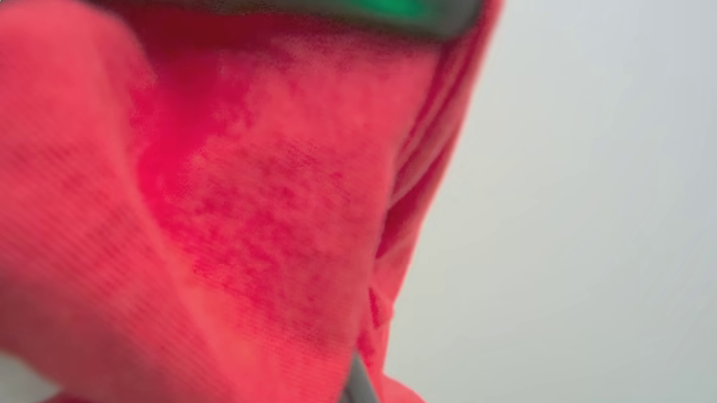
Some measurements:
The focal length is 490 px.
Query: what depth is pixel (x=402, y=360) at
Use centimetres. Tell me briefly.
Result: Measured from the camera, pixel (x=402, y=360) is 68.7 cm away.
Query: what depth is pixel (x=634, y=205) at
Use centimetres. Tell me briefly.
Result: Measured from the camera, pixel (x=634, y=205) is 57.4 cm away.
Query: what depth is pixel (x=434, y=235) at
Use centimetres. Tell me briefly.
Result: Measured from the camera, pixel (x=434, y=235) is 64.9 cm away.
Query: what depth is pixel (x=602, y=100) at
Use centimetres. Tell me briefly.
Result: Measured from the camera, pixel (x=602, y=100) is 57.1 cm away.
